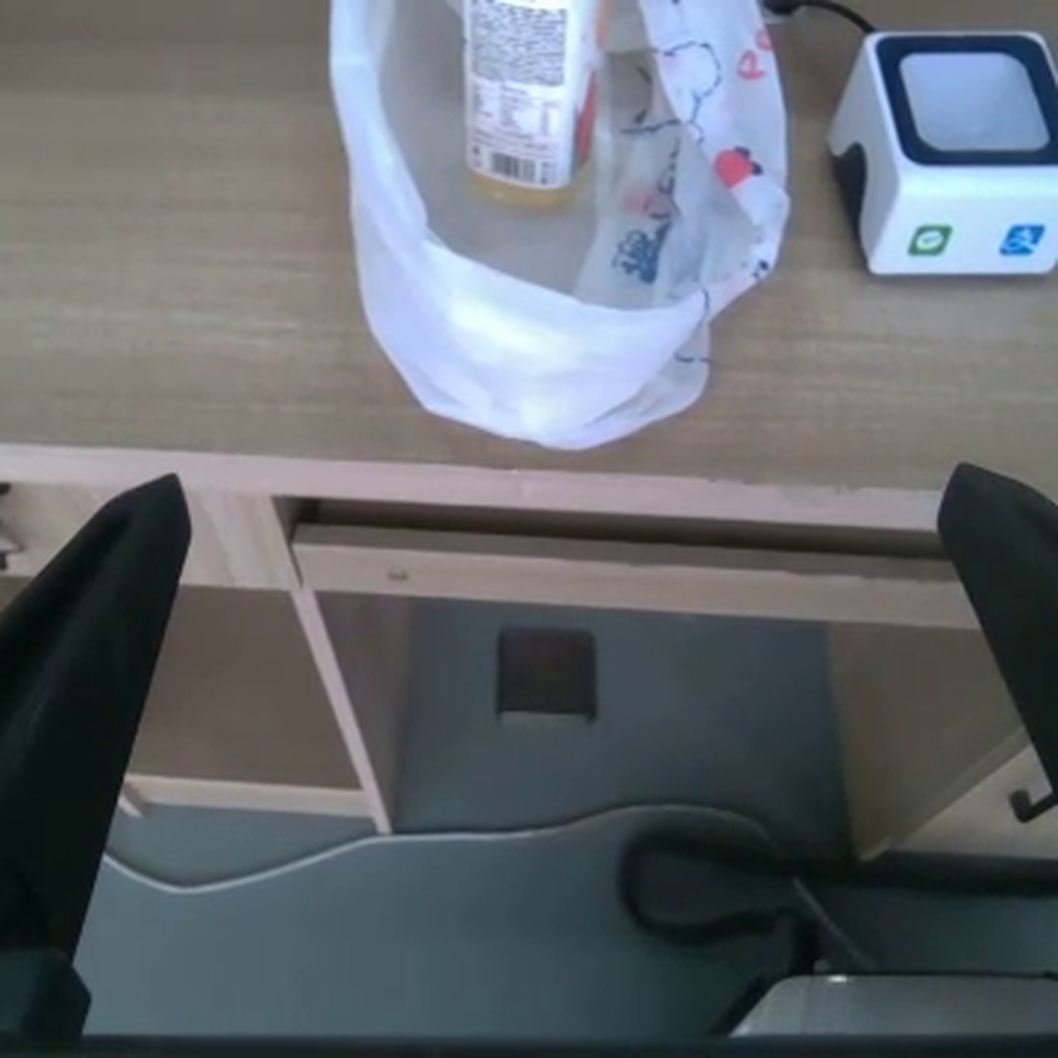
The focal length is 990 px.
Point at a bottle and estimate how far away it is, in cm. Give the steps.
Location: (545, 74)
Opposite edges: (468, 104), (595, 104)
Span in the image = 595 - 468 = 127 px
Physical span ~ 6.0 cm
Distance from the camera = focal length * physical span / span in the image = 990 * 6.0 / 127 = 46.8 cm
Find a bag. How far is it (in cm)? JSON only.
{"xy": [539, 310], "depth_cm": 34.5}
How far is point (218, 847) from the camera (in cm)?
103.8
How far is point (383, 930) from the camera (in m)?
0.990
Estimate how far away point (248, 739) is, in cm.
97.0
